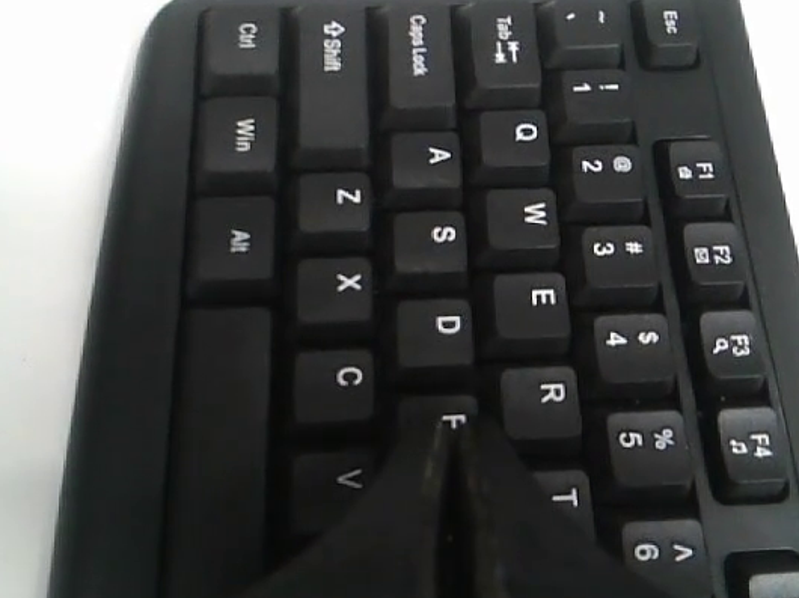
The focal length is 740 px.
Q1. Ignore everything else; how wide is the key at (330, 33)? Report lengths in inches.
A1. 0.6

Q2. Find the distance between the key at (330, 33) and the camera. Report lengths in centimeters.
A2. 16.5

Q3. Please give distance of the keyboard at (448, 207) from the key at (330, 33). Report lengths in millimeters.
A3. 49

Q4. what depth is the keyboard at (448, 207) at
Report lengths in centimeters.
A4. 15.5

